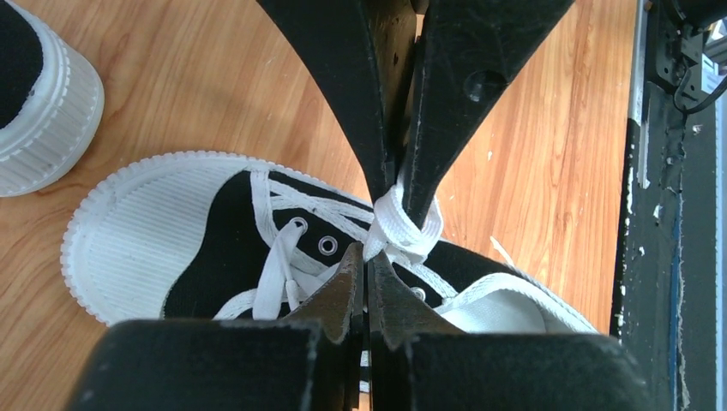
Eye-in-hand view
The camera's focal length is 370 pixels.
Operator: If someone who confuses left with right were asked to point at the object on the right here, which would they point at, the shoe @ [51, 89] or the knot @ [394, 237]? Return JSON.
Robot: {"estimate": "the shoe"}
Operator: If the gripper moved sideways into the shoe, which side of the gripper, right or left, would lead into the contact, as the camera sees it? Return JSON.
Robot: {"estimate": "left"}
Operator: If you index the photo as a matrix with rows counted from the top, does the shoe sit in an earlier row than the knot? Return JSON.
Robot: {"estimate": "yes"}
